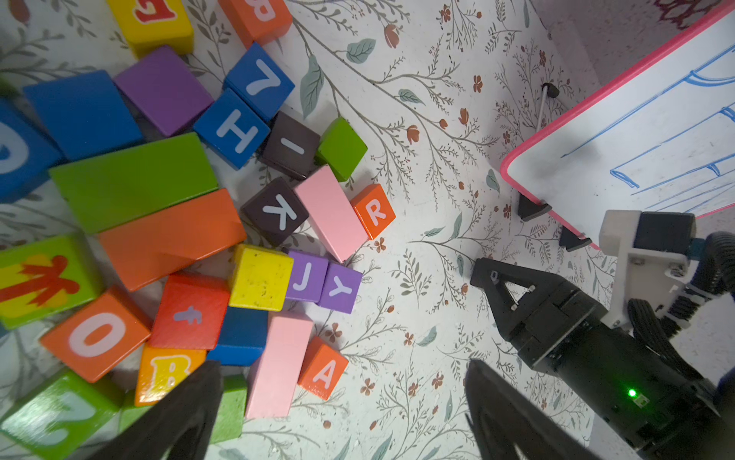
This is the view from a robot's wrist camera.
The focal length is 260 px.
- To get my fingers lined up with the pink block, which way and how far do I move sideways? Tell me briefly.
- Close to 1.3 cm to the left.
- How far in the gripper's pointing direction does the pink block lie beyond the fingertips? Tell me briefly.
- Approx. 9.8 cm.
